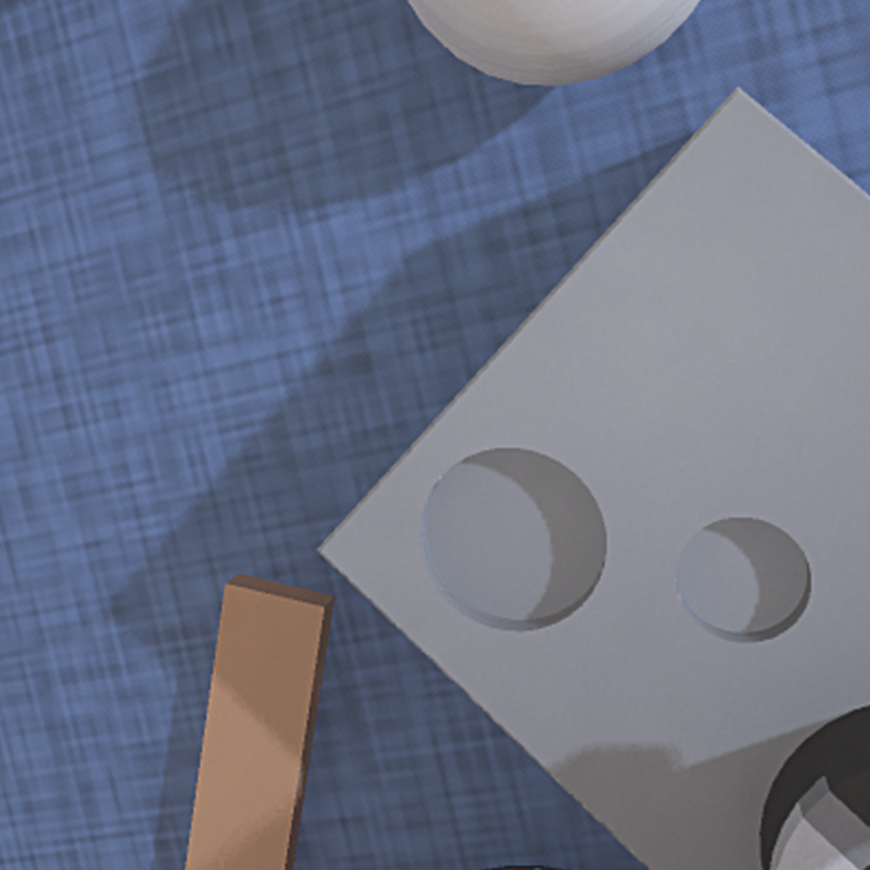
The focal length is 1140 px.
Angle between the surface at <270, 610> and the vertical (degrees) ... 90
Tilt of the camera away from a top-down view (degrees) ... 13
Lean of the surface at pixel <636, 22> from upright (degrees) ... 25
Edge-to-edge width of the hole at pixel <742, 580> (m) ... 0.015
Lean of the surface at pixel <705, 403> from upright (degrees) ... 90
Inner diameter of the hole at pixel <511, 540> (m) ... 0.023
